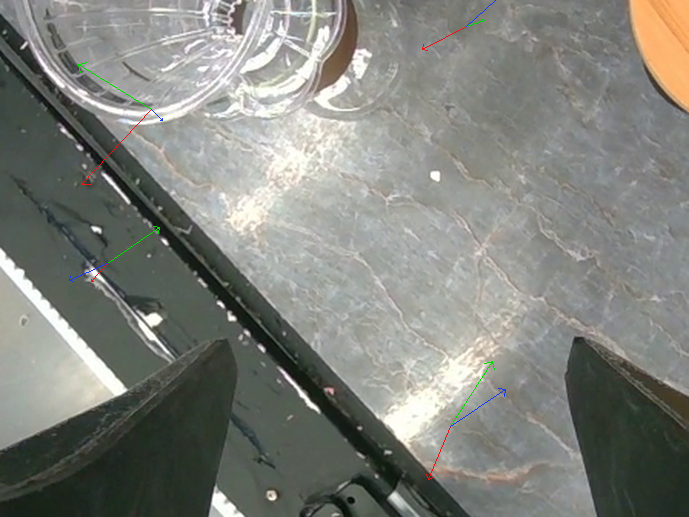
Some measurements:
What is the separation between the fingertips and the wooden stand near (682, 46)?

Approximately 181 mm

